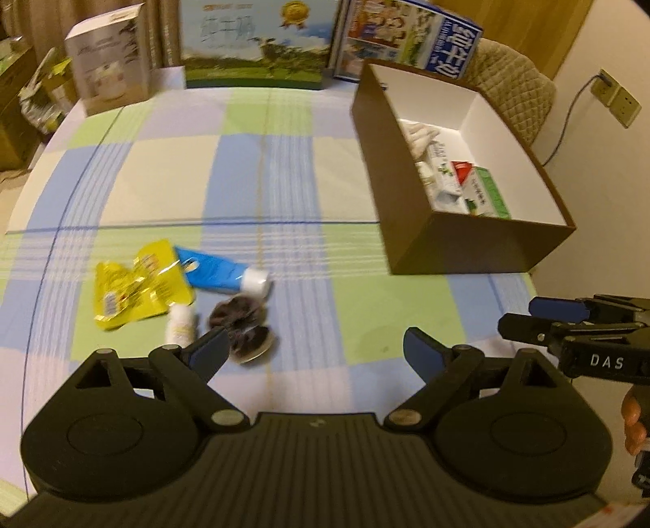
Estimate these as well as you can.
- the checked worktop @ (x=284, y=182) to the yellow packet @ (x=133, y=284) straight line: 9.1 in
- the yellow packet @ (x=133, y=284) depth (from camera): 10.8 in
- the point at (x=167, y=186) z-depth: 14.3 in
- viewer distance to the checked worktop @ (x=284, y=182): 15.6 in
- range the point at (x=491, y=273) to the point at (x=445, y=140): 11.5 in
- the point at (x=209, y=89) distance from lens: 19.5 in
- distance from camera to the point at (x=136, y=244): 12.3 in
